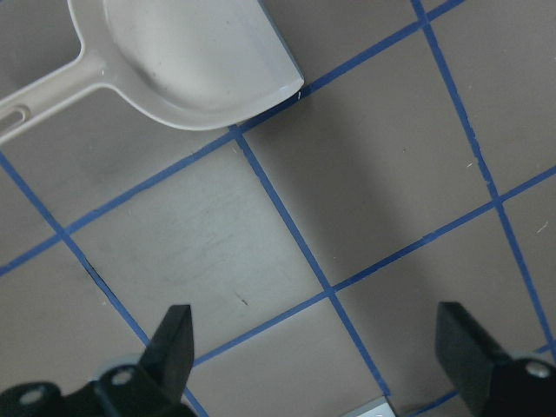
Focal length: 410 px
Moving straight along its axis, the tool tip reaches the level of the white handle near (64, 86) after 23.4cm.
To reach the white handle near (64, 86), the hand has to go left.
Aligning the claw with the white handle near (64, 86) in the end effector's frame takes 21.9cm to the left and 10.3cm up.
